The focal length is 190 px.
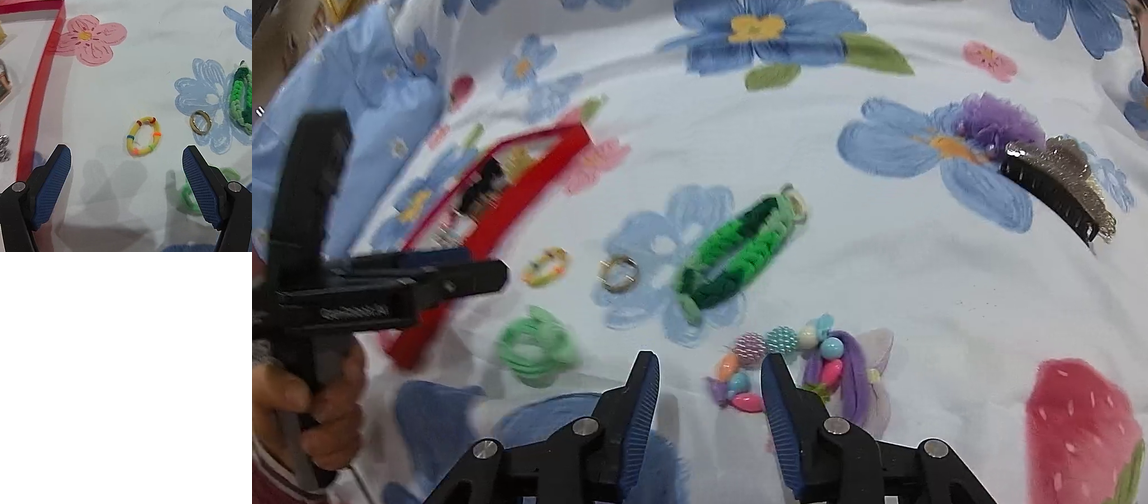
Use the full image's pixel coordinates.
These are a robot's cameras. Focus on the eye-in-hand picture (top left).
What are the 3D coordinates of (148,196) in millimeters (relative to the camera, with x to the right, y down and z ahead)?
(17, 54, 140)

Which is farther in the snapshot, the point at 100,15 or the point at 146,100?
the point at 100,15

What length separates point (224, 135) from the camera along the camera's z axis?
174 millimetres

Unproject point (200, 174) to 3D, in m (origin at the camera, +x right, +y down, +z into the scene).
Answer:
(0.036, 0.025, 0.087)

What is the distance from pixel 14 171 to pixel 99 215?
0.243 feet

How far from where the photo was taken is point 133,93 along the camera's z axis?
0.17m

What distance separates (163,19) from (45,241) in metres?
0.26

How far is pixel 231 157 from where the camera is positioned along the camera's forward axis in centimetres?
16.5

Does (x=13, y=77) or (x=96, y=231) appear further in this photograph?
(x=13, y=77)

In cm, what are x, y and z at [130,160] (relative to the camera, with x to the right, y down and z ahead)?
(0.3, 2.7, 15.1)

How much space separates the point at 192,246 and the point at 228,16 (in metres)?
0.33

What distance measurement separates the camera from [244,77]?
0.19 metres

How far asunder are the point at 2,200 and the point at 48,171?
29 mm

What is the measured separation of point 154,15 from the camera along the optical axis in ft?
0.70

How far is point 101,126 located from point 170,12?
182mm

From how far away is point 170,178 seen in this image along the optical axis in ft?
0.49

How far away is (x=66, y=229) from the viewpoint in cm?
12.2

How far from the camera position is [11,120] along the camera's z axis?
149 millimetres

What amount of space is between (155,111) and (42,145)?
0.10m

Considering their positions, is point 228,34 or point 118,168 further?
point 228,34

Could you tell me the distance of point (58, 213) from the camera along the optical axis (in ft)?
0.41

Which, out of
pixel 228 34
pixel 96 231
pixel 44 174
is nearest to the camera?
pixel 44 174

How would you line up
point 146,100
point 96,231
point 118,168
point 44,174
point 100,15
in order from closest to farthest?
point 44,174, point 96,231, point 118,168, point 146,100, point 100,15
